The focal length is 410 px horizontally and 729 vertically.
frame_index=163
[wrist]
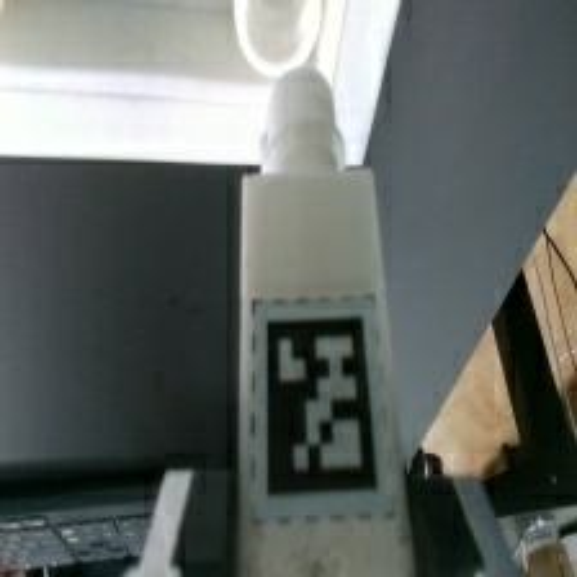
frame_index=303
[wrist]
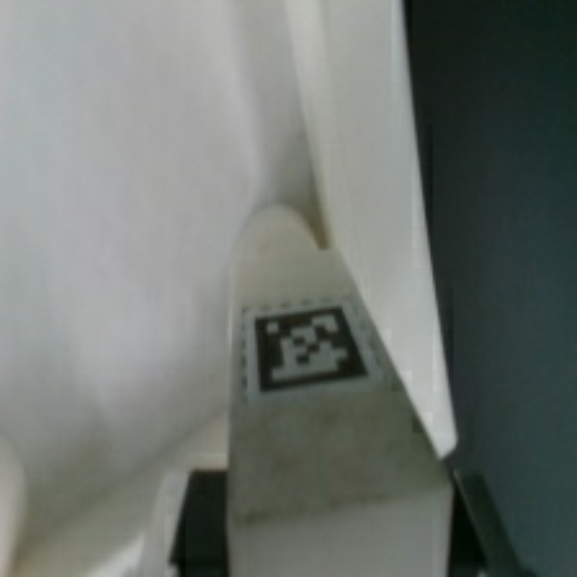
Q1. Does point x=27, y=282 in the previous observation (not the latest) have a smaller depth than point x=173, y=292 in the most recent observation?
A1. no

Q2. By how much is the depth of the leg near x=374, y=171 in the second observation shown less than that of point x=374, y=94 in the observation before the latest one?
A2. 0.058 m

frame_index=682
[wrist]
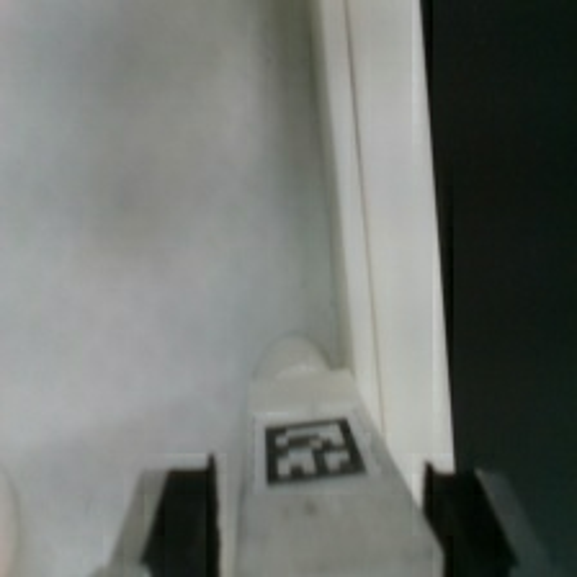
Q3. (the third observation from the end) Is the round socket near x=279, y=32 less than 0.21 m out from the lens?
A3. yes

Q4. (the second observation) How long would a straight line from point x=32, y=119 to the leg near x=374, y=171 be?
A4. around 0.107 m

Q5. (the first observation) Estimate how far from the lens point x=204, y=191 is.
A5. around 0.239 m

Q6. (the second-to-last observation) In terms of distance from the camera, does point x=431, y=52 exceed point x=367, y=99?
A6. yes

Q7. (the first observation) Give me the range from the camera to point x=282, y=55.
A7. around 0.163 m

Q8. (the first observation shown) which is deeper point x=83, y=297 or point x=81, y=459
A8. point x=81, y=459

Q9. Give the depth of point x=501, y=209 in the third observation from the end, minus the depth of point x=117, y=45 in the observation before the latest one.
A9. 0.154 m

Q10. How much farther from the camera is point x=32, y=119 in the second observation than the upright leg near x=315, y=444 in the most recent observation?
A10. 0.037 m

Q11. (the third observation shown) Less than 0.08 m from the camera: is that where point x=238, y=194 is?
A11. no

